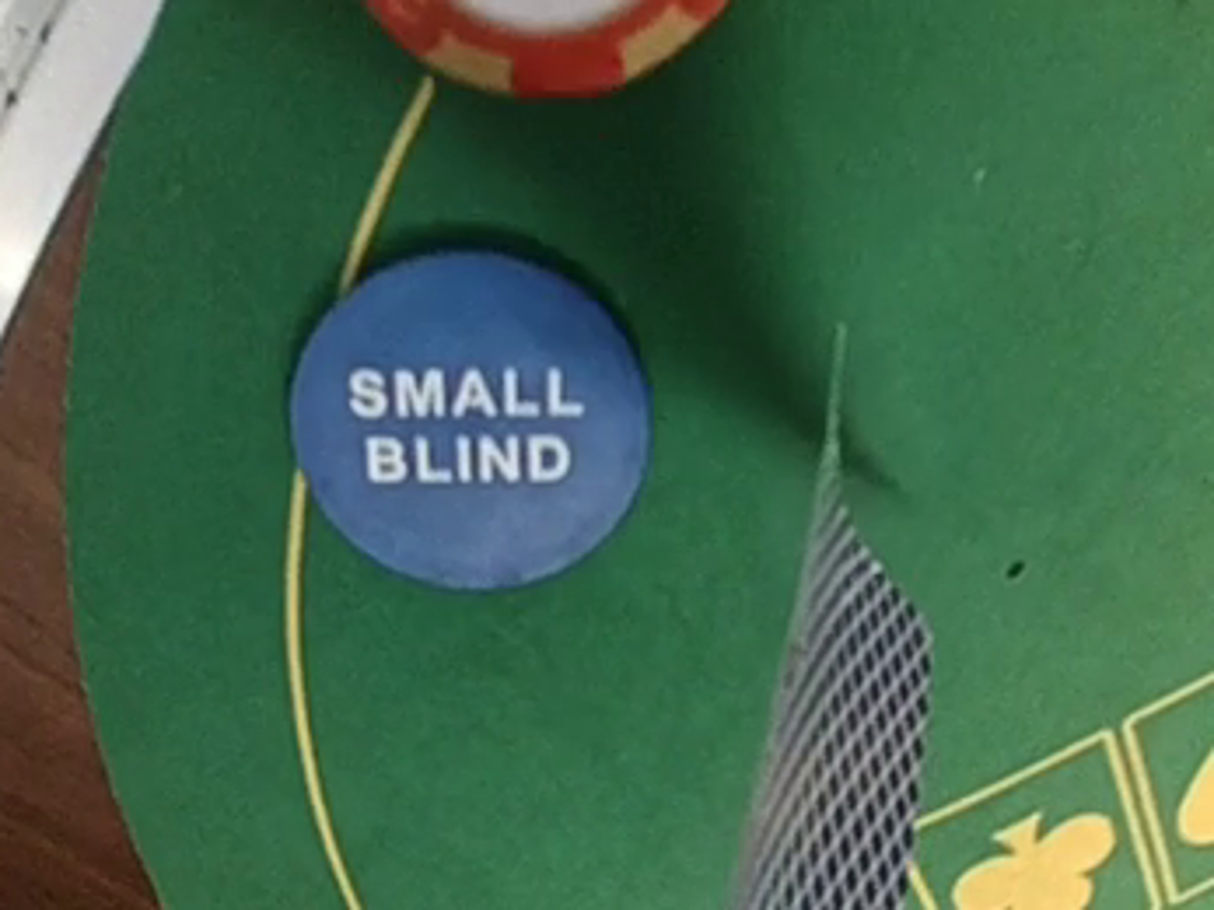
Width of the blue button greater than 3 inches? (Y/N)
Answer: N
depth of the blue button
Round it.
Answer: 6 inches
